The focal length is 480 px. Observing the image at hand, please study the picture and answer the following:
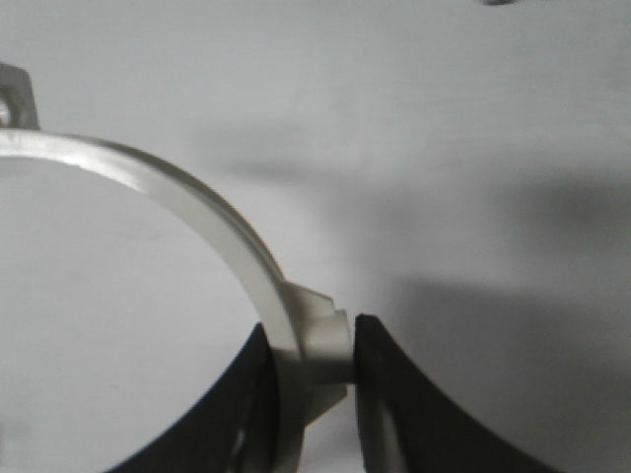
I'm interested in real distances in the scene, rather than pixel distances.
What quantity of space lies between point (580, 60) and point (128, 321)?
0.20 m

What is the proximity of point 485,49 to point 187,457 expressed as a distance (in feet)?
0.54

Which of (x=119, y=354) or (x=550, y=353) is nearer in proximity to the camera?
(x=550, y=353)

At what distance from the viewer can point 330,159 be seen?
0.19 meters

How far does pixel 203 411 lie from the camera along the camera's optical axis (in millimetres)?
77

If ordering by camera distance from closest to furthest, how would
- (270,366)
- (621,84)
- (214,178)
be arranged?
(270,366) → (621,84) → (214,178)

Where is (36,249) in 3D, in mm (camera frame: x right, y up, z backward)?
(-120, -11, -214)

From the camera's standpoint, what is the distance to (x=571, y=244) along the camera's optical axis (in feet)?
0.55

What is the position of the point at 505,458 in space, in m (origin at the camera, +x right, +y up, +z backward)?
(0.024, -0.029, -0.061)

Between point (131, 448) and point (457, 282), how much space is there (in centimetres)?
14.9

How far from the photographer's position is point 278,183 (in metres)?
0.19

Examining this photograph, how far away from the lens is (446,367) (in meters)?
0.18

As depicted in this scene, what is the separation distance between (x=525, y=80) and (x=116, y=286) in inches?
6.99

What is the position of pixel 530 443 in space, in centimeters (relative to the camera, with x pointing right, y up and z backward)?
(7.6, -7.6, -17.1)

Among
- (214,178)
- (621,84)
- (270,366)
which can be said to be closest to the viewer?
(270,366)

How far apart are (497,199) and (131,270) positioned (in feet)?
0.48

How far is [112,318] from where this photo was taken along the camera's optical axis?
206 mm

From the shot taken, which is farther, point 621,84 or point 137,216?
point 137,216

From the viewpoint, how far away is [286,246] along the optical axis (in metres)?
0.19

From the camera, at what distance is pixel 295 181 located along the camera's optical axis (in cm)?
18.9

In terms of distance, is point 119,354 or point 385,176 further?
point 119,354

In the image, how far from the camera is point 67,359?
0.692ft
